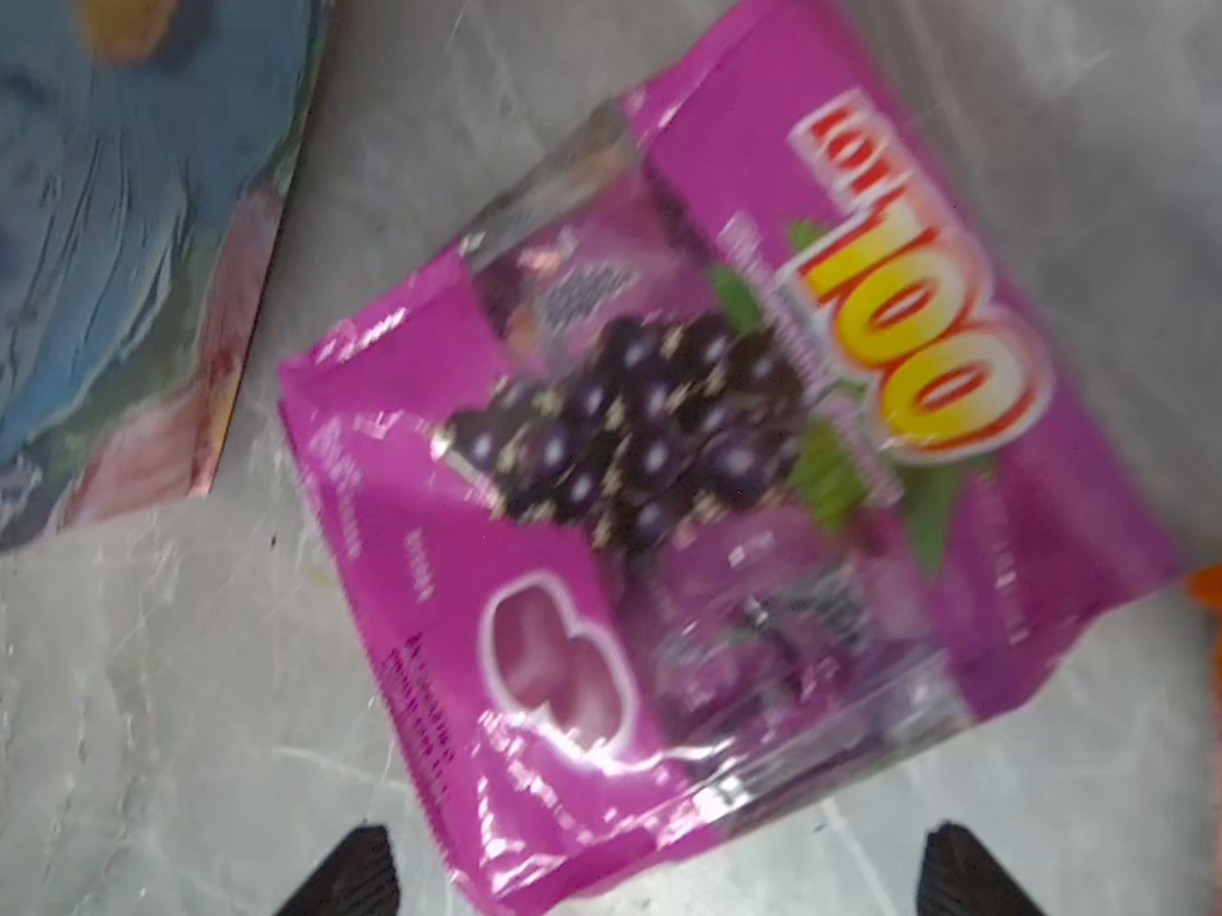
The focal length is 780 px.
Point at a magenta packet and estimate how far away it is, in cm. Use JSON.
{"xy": [723, 502], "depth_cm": 15.4}
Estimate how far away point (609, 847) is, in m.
0.152
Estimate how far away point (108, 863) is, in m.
0.271
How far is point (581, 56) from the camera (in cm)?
24.6
